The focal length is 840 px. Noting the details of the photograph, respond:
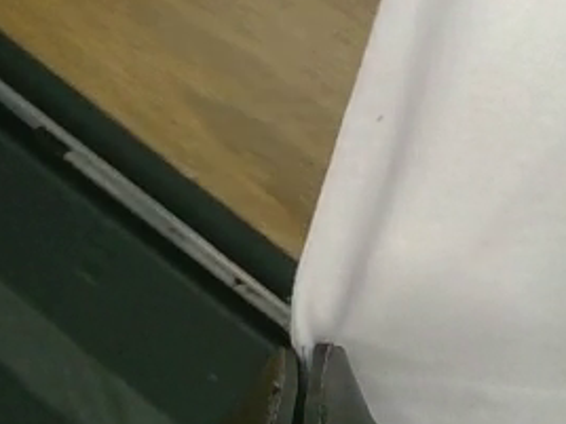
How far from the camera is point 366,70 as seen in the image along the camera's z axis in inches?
6.90

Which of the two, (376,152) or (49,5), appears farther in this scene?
(49,5)

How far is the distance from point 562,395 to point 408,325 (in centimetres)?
4.0

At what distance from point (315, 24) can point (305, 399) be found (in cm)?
10.1

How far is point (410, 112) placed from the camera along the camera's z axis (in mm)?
174

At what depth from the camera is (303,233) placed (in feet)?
0.669

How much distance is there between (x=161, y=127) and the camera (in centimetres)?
21.1

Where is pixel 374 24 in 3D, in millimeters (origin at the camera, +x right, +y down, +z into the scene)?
(19, -39, 175)

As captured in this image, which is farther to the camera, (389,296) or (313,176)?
(313,176)

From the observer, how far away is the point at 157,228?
0.221 meters

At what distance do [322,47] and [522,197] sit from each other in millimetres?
56

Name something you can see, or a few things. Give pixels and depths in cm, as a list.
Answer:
- black rail (62, 277): 23.4 cm

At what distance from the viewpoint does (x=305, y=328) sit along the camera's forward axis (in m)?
0.164

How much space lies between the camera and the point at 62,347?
0.239 metres

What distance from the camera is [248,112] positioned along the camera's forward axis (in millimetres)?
201

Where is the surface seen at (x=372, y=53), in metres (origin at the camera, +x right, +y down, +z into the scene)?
(0.019, -0.033, 0.174)

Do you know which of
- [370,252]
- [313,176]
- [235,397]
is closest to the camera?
[370,252]

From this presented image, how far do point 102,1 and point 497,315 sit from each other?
120mm
